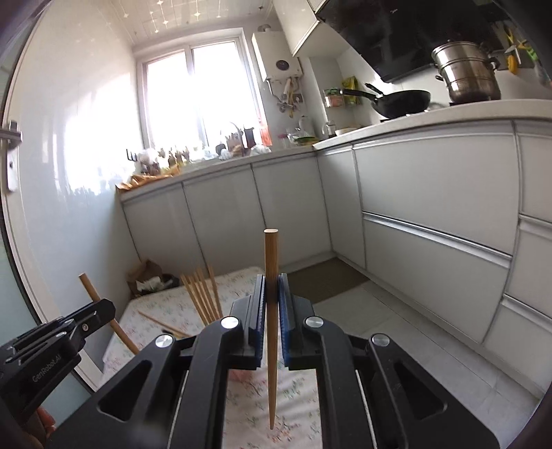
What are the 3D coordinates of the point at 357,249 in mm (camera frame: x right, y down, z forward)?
(451, 111, 1059)

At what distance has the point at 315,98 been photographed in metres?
1.441

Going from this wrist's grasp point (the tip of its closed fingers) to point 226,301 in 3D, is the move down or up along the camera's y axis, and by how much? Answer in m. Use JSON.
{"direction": "down", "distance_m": 0.193}

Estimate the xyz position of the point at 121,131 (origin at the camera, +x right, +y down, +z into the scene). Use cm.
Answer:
(-103.6, -67.1, 108.0)

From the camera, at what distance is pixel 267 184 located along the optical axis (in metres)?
1.184

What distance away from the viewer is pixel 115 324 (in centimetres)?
13.0

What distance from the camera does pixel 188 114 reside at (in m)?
1.564

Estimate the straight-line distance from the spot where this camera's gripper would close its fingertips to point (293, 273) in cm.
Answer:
125.7

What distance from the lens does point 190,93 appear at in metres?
1.522

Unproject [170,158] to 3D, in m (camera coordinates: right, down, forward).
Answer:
(-0.822, -0.569, 1.523)

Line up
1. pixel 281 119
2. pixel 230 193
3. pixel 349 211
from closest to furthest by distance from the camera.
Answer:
pixel 349 211, pixel 230 193, pixel 281 119

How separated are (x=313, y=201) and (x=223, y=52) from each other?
5.628 feet

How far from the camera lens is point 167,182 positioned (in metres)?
1.037

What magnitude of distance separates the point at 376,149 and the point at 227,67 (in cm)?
166.9

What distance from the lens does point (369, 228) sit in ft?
2.992

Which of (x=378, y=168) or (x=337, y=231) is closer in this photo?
(x=378, y=168)

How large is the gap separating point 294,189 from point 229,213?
0.400 m

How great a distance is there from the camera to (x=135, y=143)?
133.0cm

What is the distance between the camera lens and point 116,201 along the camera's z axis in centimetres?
94.2

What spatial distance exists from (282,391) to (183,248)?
39.61 inches

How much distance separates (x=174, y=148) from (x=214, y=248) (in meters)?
0.980

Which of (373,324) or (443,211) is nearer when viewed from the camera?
(443,211)

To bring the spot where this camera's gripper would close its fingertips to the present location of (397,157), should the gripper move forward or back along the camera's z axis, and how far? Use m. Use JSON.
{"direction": "forward", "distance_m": 0.486}

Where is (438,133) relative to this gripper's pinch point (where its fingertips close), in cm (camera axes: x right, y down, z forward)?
(46.4, -30.4, 28.3)

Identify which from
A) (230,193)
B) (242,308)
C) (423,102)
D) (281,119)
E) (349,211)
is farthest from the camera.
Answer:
(281,119)

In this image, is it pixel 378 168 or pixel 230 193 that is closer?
pixel 378 168

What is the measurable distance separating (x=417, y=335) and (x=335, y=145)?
0.941 metres
